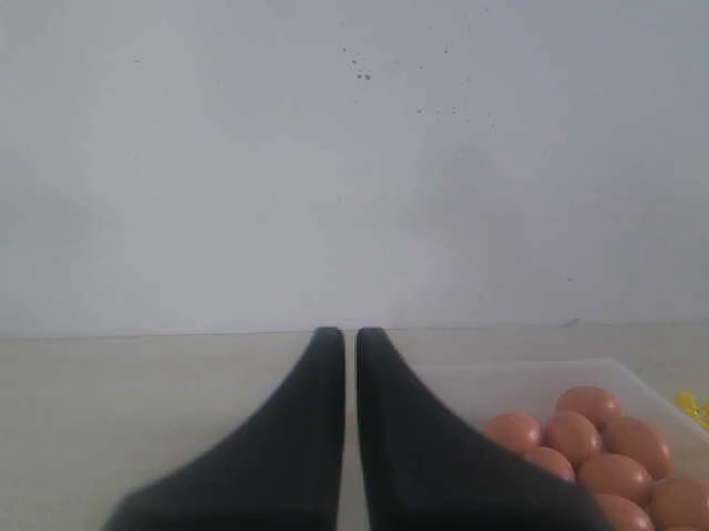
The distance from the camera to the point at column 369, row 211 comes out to 65.3 cm.
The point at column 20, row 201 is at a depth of 63.6 cm.
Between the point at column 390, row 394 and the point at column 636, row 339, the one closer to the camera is the point at column 390, row 394.
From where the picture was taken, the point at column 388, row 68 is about 59.5 cm away.
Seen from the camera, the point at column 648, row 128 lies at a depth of 64.2 cm.
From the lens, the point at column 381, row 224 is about 65.9 cm away.
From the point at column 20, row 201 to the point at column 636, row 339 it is 75.7 cm.
